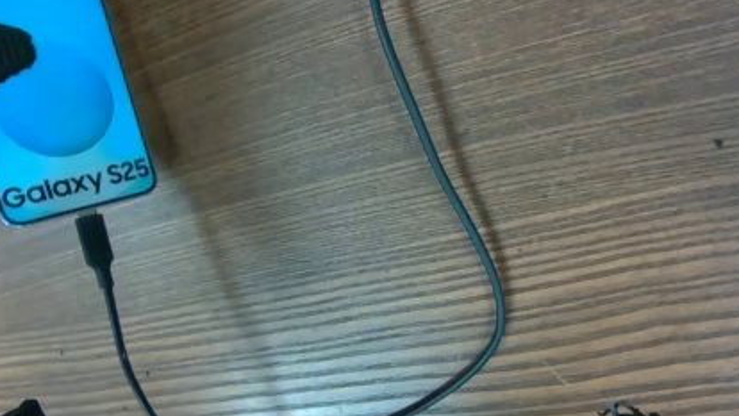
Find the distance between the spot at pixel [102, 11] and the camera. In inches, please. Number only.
10.2

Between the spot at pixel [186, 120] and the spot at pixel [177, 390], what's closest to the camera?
spot at pixel [186, 120]

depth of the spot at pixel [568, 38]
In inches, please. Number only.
8.7

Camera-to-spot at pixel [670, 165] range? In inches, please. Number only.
8.8

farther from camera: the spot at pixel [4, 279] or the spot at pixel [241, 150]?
spot at pixel [4, 279]

